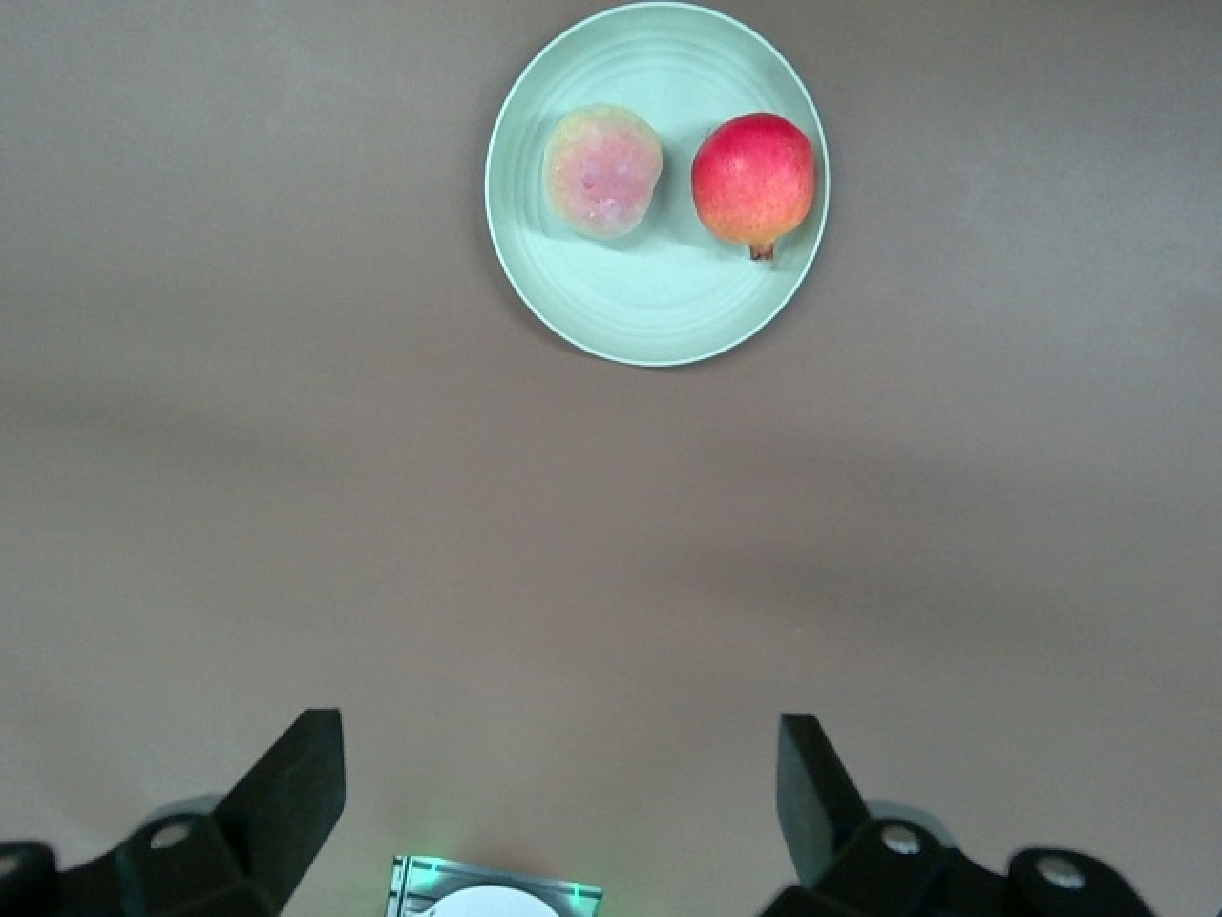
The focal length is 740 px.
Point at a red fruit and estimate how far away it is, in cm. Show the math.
Pixel: (753, 170)
Edges: (702, 145), (807, 215)
Size in the image = sqrt((807 - 702)^2 + (215 - 145)^2) = 126 px
Actual size ≈ 7.6 cm
Distance from the camera = focal length * actual size / size in the image = 740 * 7.6 / 126 = 44.6 cm
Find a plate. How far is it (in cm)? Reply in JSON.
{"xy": [663, 295], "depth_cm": 51.9}
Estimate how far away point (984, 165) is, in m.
0.496
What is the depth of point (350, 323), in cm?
53.0
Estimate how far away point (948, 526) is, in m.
0.569
